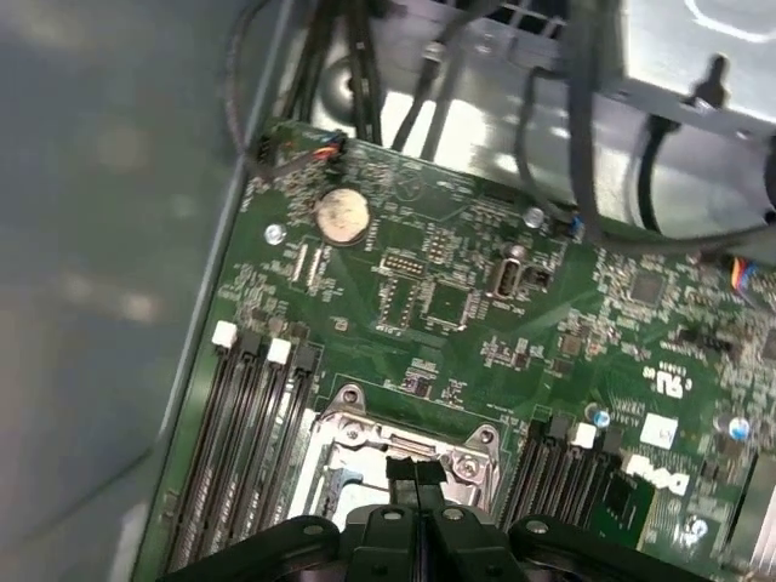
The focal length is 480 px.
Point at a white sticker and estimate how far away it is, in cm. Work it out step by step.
Position in the image: (658, 431)
Opposite edges: (644, 426), (673, 435)
Size in pixels = √((673 - 644)² + (435 - 426)²) = 30 px
Physical size ≈ 1.3 cm
Depth = focal length × physical size / size in pixels = 480 × 1.3 / 30 = 20.8 cm
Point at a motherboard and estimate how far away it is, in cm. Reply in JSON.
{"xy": [403, 312], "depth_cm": 19.1}
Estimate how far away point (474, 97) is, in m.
0.202
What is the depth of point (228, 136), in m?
0.165
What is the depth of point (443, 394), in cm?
19.3
